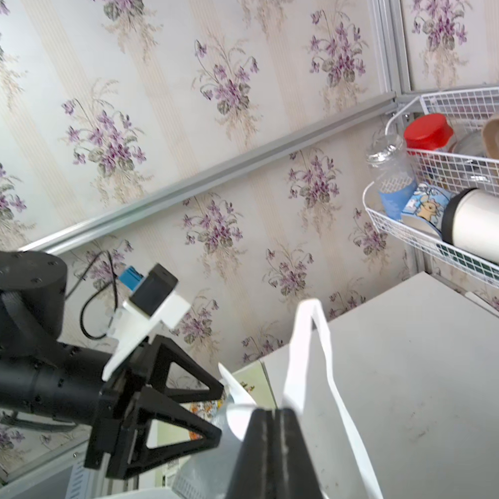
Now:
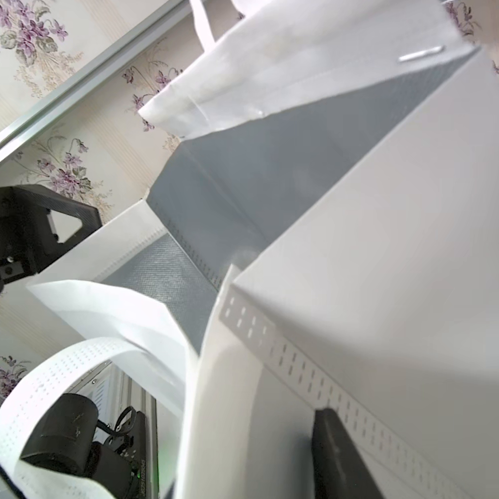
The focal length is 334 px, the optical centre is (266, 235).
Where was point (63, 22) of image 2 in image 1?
[145, 150]
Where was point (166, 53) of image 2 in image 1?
[223, 189]
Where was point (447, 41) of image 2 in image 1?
moved
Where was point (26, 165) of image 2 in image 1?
[77, 255]
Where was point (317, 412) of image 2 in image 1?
moved
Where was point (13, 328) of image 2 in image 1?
hidden
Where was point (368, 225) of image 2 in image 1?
out of view
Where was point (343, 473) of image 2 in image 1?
on the gripper
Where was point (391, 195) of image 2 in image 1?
out of view
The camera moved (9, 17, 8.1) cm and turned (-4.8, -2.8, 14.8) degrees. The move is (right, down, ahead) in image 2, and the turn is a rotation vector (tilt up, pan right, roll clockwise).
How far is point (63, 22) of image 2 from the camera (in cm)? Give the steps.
Match in image 1: (145, 150)
Lens distortion: small, but non-square pixels can throw off triangulation
Depth ≈ 51.1 cm
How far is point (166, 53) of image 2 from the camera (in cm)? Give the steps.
Match in image 1: (223, 189)
Lens distortion: small, but non-square pixels can throw off triangulation
Depth ≈ 56.9 cm
